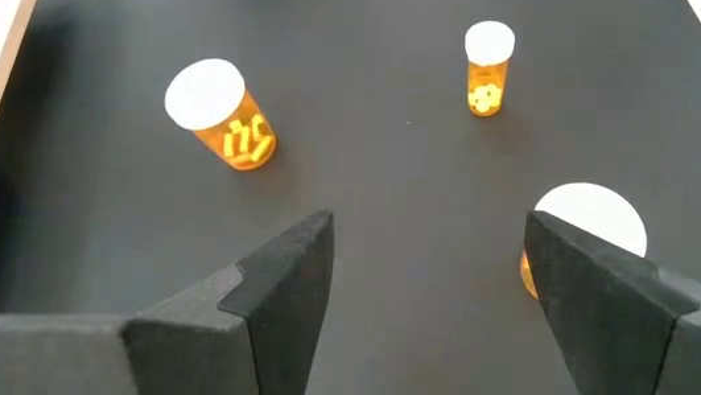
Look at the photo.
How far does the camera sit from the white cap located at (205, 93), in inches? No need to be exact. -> about 10 in
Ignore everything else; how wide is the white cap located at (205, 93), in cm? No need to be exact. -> about 5 cm
